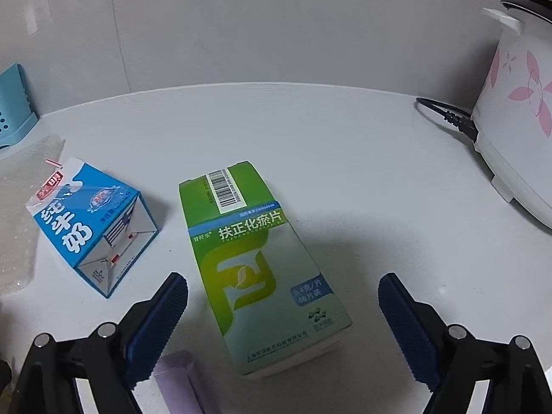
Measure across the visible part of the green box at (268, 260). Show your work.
Actual size ≈ 4.8 cm
Edges: (204, 289), (303, 245)
Apparent size = √((303 − 204)² + (289 − 245)²) = 108 px
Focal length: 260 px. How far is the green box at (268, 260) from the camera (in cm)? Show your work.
Depth = focal length × actual size ÷ apparent size = 260 × 4.8 ÷ 108 = 11.6 cm
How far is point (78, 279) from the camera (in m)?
0.141
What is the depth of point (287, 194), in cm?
20.2
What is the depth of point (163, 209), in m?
0.186
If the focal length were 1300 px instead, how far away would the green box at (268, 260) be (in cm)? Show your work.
Depth = focal length × actual size ÷ apparent size = 1300 × 4.8 ÷ 108 = 57.8 cm
